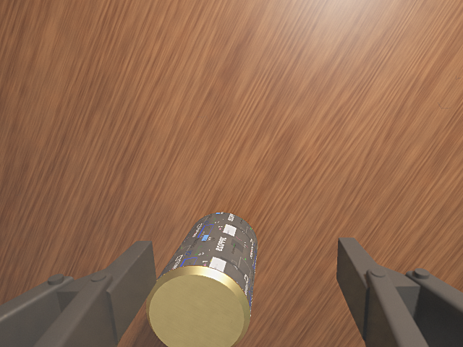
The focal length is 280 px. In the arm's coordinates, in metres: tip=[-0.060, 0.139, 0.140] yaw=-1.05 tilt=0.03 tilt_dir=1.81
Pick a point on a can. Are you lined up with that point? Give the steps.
Can: at (207, 285)
Where the gripper would land: (259, 180)
Error right in the image ≈ -0.031 m
Error up in the image ≈ -0.044 m
Image right, in the arm's axes = (cos(yaw), sin(yaw)) = (cos(-1.05), sin(-1.05)) = (0.498, -0.867)
Image up, in the arm's axes = (-sin(yaw), cos(yaw)) = (0.867, 0.498)
Move = error right * image right + error up * image up = -0.031 * (0.498, -0.867) + (-0.044) * (0.867, 0.498) = (-0.054, 0.005) m
New position = tip + move = (-0.060, 0.139) + (-0.054, 0.005) = (-0.114, 0.144) m
Length of the move = sqrt((-0.054)^2 + 0.005^2) = 0.054 m
Lined up (within 0.02 m)? 0.054 >= 0.02, so no
